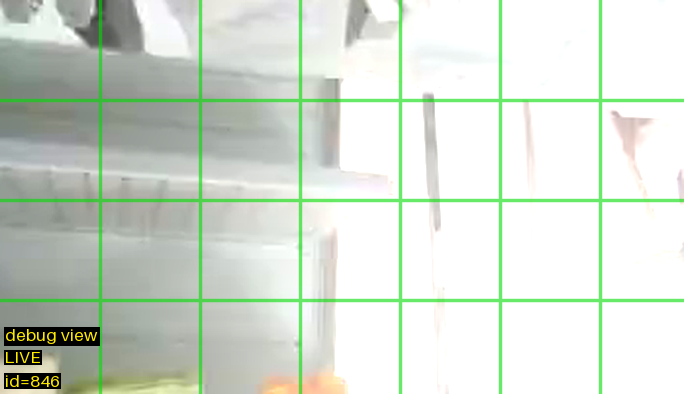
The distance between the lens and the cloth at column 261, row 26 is 0.40 m.
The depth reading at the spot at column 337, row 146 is 1.39 m.
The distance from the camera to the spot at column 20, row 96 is 1.19 m.
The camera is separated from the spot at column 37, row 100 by 1.20 m.
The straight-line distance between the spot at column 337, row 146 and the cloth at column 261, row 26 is 1.00 m.
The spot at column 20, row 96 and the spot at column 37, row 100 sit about 0.03 m from each other.
